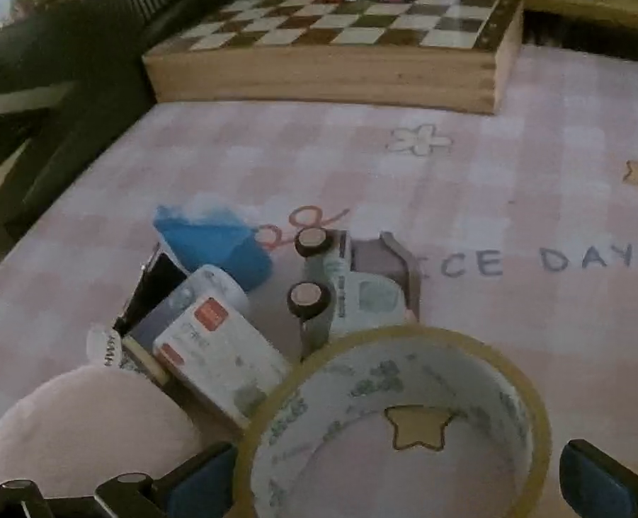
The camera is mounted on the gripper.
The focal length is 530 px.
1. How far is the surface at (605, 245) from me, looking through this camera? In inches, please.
Approx. 8.9 inches
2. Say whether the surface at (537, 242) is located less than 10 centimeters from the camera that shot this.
No
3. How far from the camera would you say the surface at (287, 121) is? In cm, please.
Approx. 36.0 centimeters
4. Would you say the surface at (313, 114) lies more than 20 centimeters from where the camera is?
Yes
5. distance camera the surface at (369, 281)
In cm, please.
Approx. 18.5 centimeters
